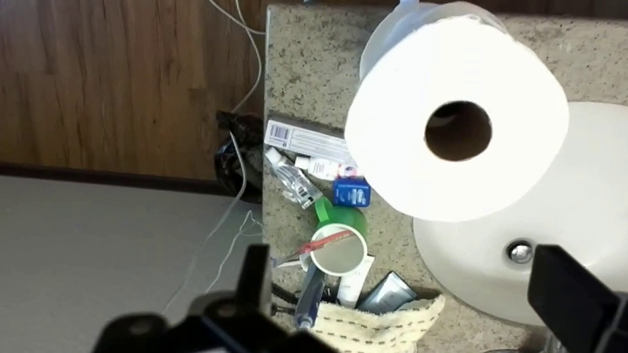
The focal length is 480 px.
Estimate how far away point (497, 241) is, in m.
0.844
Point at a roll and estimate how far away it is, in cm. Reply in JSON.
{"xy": [458, 119], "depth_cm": 33.3}
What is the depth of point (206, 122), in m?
1.563
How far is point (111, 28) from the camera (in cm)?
150.5
